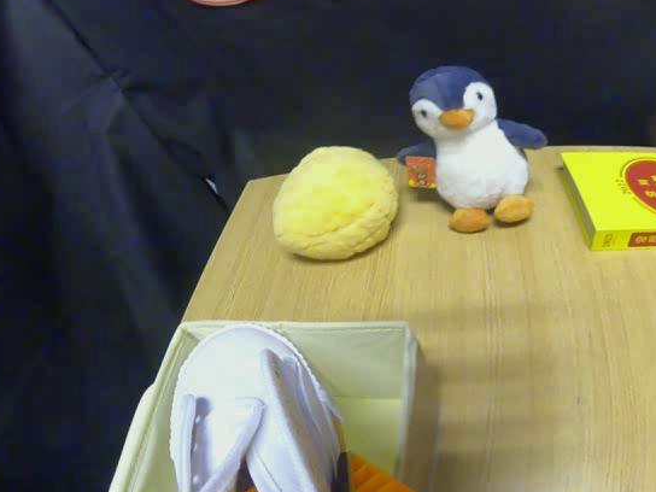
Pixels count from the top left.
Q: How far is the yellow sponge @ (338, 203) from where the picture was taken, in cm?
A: I'd say 45.3 centimetres.
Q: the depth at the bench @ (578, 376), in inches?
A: The depth is 12.1 inches.
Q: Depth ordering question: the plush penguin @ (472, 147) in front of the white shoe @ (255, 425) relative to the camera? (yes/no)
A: No
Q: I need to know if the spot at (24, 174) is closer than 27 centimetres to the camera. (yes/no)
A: No
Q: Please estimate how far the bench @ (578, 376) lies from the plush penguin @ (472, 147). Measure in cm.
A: Straight line: 30.9 centimetres.
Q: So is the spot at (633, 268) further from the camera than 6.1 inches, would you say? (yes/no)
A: Yes
